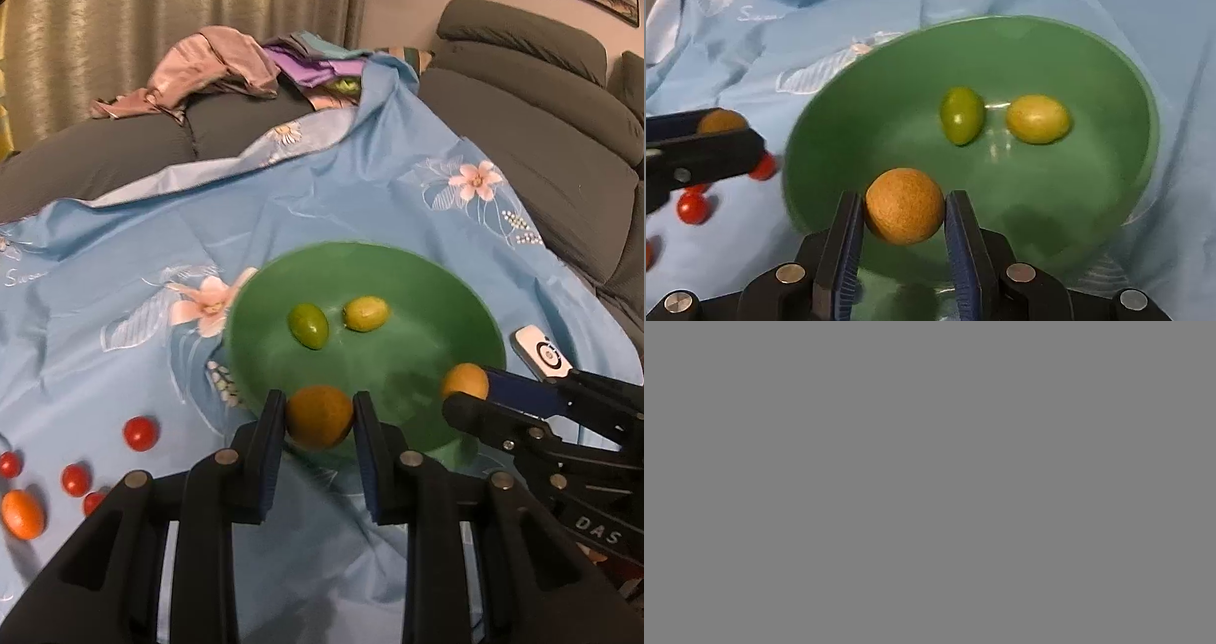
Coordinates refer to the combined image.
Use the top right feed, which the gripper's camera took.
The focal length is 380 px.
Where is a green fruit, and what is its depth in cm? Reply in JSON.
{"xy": [962, 115], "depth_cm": 27.3}
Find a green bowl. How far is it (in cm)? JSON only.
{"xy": [1122, 76], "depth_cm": 19.0}
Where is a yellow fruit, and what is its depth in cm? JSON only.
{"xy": [1037, 119], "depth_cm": 24.5}
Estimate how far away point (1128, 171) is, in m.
0.182
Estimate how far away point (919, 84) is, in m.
0.292
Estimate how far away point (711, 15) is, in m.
0.617
